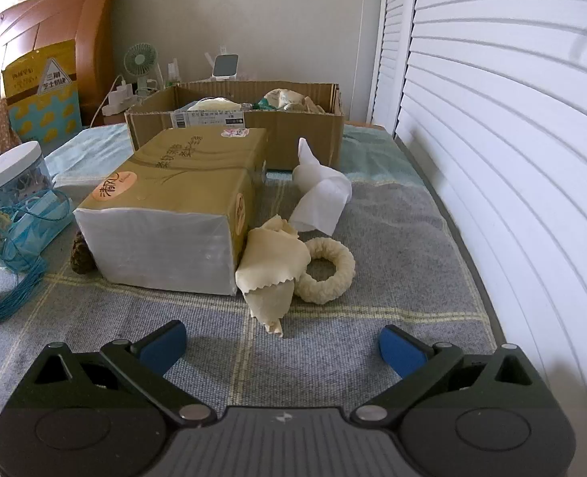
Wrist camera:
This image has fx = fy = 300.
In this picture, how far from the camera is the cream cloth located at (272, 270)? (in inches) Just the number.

5.9

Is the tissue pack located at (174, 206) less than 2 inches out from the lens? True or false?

False.

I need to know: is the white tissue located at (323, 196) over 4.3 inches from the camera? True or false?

True.

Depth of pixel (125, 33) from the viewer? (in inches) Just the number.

29.8

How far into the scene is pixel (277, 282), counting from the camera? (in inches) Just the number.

5.9

